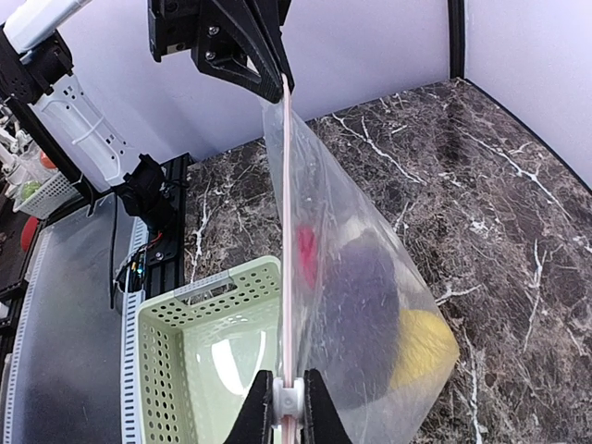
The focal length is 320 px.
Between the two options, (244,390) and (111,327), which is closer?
(244,390)

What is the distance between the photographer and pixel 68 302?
54.0cm

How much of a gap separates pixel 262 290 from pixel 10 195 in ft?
3.992

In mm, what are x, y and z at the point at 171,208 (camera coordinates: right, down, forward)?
(-220, -27, 578)

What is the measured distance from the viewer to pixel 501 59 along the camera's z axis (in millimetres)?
508

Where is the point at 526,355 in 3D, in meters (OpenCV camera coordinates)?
(0.287, 0.159, 0.282)

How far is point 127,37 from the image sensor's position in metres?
0.506

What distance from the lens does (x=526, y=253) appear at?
1.170 ft

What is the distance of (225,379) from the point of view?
37.1 cm

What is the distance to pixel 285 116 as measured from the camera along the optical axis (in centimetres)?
15.0

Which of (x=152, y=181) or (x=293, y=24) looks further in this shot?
(x=293, y=24)

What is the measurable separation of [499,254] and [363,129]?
0.363 m

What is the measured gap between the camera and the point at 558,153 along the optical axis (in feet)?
1.457

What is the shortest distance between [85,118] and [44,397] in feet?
1.666

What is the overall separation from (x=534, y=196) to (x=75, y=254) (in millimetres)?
928

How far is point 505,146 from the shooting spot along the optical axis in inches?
18.92

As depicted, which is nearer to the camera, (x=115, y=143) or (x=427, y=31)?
(x=115, y=143)
